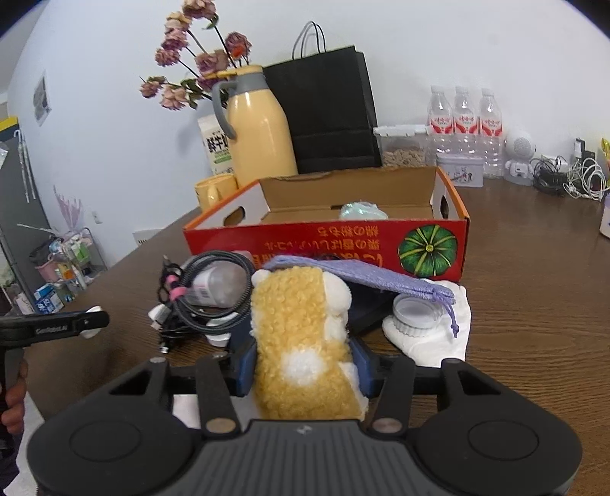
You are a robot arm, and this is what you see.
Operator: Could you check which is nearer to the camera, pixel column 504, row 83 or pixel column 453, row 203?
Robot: Between pixel column 504, row 83 and pixel column 453, row 203, the one more in the foreground is pixel column 453, row 203.
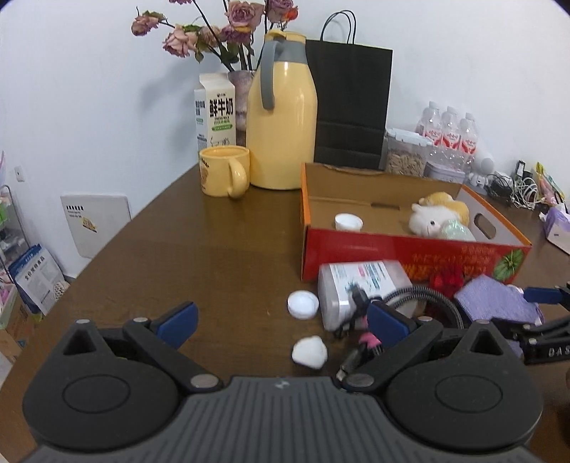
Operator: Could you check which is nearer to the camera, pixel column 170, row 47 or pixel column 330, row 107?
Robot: Between pixel column 170, row 47 and pixel column 330, row 107, the one more in the foreground is pixel column 170, row 47.
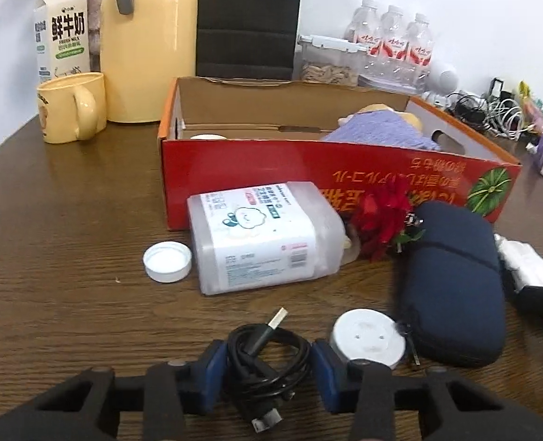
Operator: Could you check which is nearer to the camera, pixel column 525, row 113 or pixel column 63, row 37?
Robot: Between pixel column 525, row 113 and pixel column 63, row 37, the one more in the foreground is pixel column 63, row 37.
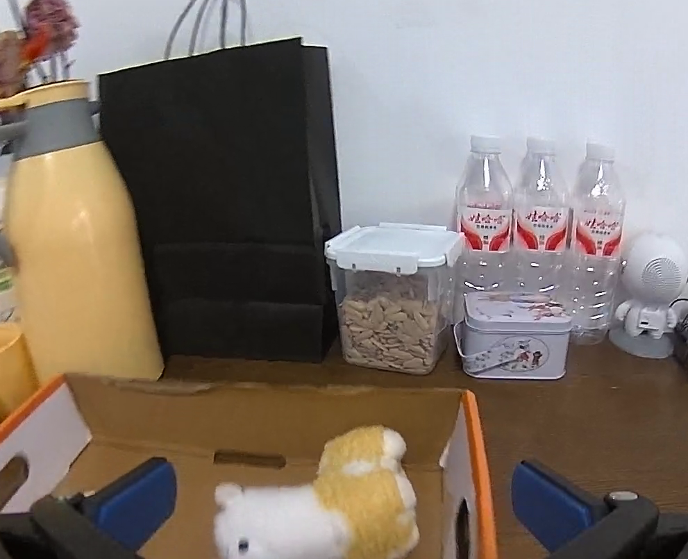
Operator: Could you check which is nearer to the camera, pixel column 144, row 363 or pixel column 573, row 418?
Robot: Between pixel column 144, row 363 and pixel column 573, row 418, the one more in the foreground is pixel column 573, row 418.
